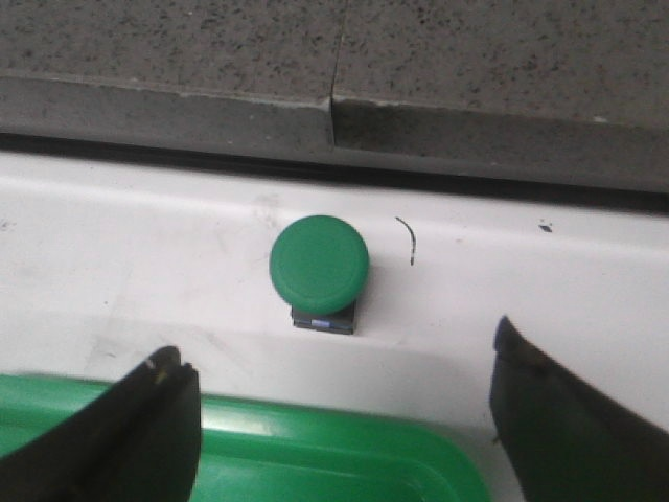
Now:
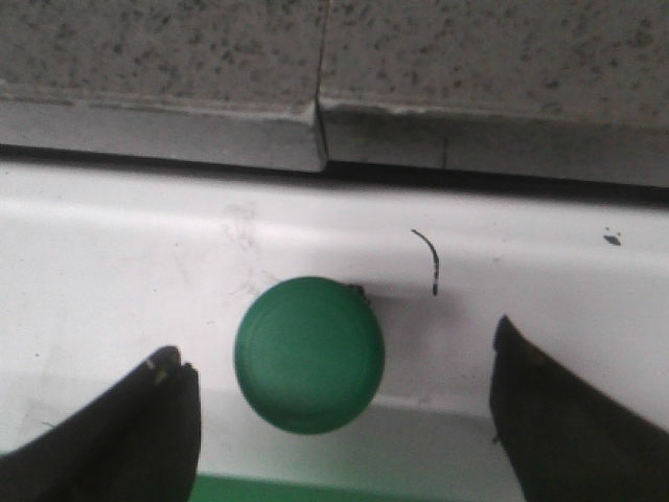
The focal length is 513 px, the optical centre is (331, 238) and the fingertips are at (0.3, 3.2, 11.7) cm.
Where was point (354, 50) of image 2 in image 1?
[355, 67]
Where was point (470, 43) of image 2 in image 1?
[426, 65]
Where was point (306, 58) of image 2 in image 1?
[326, 71]
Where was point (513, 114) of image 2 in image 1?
[451, 107]
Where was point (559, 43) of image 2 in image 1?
[481, 67]
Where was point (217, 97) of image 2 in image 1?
[270, 92]
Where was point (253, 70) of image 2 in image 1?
[293, 77]
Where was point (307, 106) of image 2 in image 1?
[325, 99]
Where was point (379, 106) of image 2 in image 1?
[370, 100]
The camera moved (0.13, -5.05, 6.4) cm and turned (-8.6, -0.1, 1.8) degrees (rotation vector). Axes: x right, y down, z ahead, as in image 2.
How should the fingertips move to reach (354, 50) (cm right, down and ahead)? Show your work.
Match in image 1: (355, 67)
Lens distortion: small
Without the rotation = (355, 67) rotated by (8.6, 0.1, -1.8) degrees = (350, -25)
Disparity in y = -25 - 50 = -75 px
Pixels from centre = -25 - 238 = -263 px
Depth = (focal length · move down - pixels from centre · move ahead) / disparity = (513 · (-5.05) - (-263) · 6.4) / (-75) = (-2590.65 - (-1683.2)) / (-75) = -907.45 / (-75) = 12.1 cm
Right of the camera = (x - centre x) · depth / focal length = (354 - 331) · 12.1 / 513 = 0.5 cm
Down from the camera = (y - centre y) · depth / focal length = (50 - 238) · 12.1 / 513 = -4.4 cm
Offset = (right, down, depth) - fingertips = (0.5, -4.4, 12.1) - (0.3, 3.2, 11.7) = (0.2, -7.6, 0.4) cm
Between the fingers? no
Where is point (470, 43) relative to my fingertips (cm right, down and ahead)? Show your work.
Match in image 1: (426, 65)
Lens distortion: small
Without the rotation = (426, 65) rotated by (8.6, 0.1, -1.8) degrees = (426, -29)
Disparity in y = -29 - 43 = -72 px
Pixels from centre = -29 - 238 = -267 px
Depth = (focal length · move down - pixels from centre · move ahead) / disparity = (513 · (-5.05) - (-267) · 6.4) / (-72) = (-2590.65 - (-1708.8)) / (-72) = -881.85 / (-72) = 12.2 cm
Right of the camera = (x - centre x) · depth / focal length = (470 - 331) · 12.2 / 513 = 3.3 cm
Down from the camera = (y - centre y) · depth / focal length = (43 - 238) · 12.2 / 513 = -4.6 cm
Offset = (right, down, depth) - fingertips = (3.3, -4.6, 12.2) - (0.3, 3.2, 11.7) = (3.0, -7.8, 0.5) cm
Between the fingers? no
